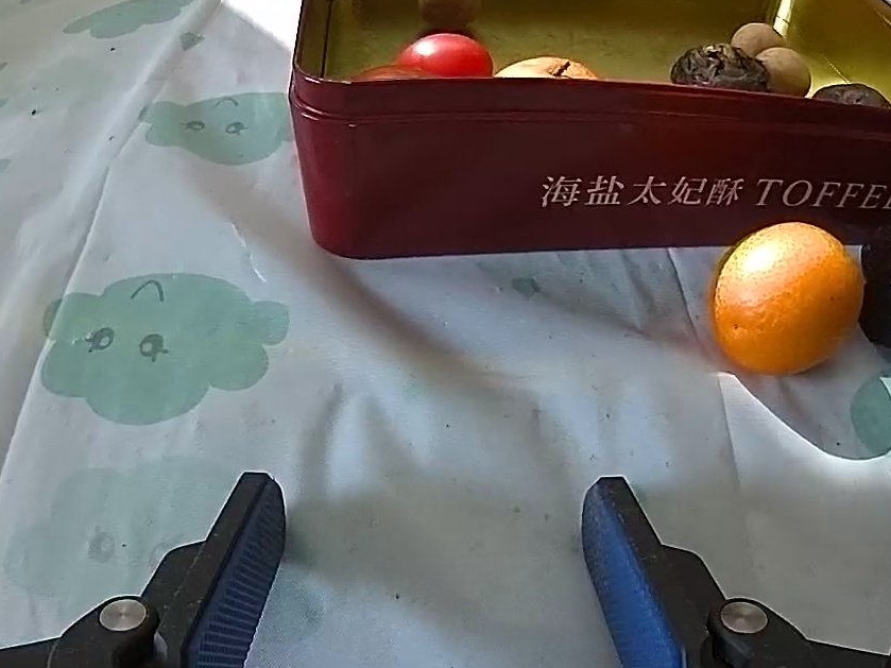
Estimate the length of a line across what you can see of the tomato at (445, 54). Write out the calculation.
Real size ≈ 2.9 cm
Edge pixels: (398, 54), (490, 54)
Size in the image = 490 − 398 = 92 px
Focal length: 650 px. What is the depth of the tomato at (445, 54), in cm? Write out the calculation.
Distance from the camera = focal length × real size / size in the image = 650 × 2.9 / 92 = 20.5 cm
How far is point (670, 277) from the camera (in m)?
0.17
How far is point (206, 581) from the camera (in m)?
0.08
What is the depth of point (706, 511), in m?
0.13
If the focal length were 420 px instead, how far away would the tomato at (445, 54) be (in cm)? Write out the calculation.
Distance from the camera = focal length × real size / size in the image = 420 × 2.9 / 92 = 13.2 cm
